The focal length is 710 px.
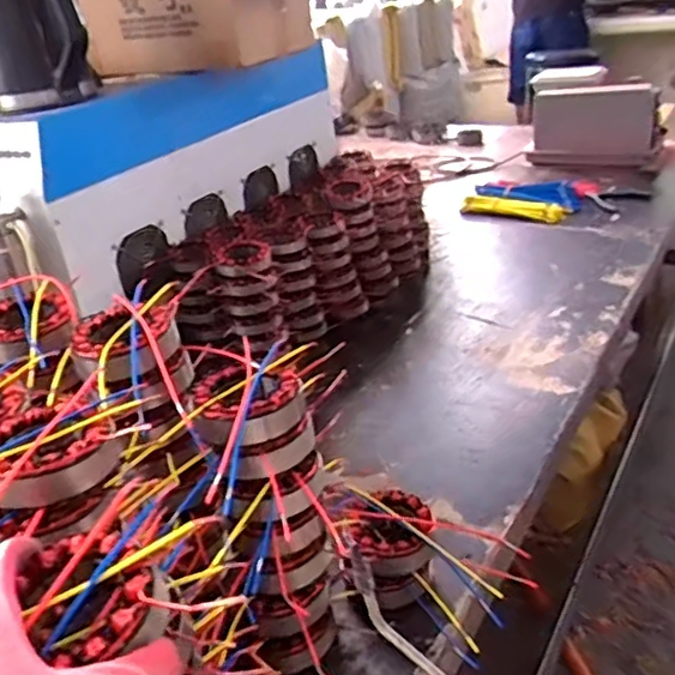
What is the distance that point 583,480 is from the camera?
1377 mm

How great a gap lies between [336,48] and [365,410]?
1951 mm

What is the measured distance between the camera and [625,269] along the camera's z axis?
122.1 centimetres

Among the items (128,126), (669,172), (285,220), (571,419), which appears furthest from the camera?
(669,172)

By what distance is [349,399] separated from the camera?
104.0 cm

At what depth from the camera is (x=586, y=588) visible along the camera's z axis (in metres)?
1.293

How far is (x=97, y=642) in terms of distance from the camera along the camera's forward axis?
0.352 meters

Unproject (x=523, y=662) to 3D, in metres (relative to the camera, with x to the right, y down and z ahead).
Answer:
(0.276, 0.482, 1.065)

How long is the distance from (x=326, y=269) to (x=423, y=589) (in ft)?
2.067

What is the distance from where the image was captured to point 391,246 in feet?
4.195

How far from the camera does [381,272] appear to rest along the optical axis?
1.266m

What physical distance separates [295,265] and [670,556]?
0.936m

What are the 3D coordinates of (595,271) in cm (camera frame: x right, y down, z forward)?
(47.6, -12.2, 129.6)

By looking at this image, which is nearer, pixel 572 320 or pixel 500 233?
pixel 572 320

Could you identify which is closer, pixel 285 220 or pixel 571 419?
pixel 571 419

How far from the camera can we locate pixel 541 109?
1656mm

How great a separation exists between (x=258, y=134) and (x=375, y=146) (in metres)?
0.962

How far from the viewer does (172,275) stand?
1.091m

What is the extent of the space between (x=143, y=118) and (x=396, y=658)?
0.827m

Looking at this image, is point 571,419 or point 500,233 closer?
point 571,419

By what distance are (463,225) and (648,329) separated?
0.683 meters

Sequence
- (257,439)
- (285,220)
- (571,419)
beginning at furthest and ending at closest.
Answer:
1. (285,220)
2. (571,419)
3. (257,439)

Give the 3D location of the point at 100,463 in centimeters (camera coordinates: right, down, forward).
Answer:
(-15.9, 8.4, 47.9)
